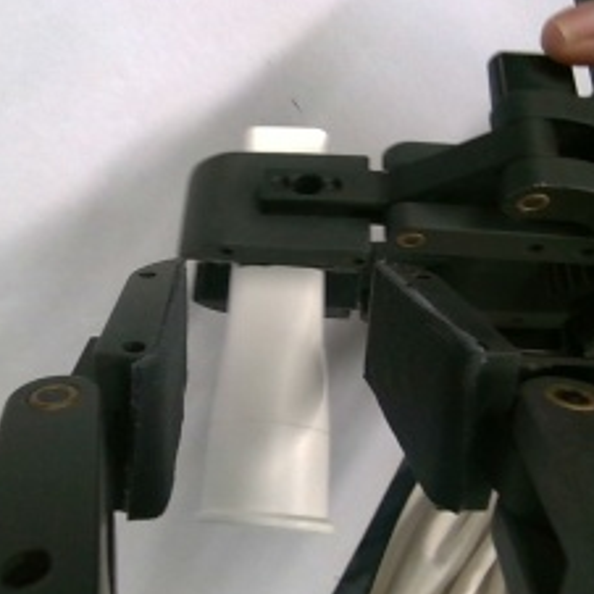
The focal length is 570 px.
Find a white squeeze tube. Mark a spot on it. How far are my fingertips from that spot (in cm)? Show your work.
Where the fingertips would meet: pixel (291, 335), depth ≈ 11.2 cm
White squeeze tube: pixel (269, 427), depth ≈ 9.0 cm
Ahead = object depth − fingertip depth = 9.0 − 11.2 = -2.2 cm
Right of the fingertips ≈ -0.6 cm
Down from the fingertips ≈ 1.3 cm
Straight-line distance = √(ahead² + right² + down²) = √((-2.2)² + (-0.6)² + 1.3²) = 2.6 cm
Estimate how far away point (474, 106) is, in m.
0.289
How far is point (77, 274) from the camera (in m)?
0.161
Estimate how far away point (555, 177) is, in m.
0.094
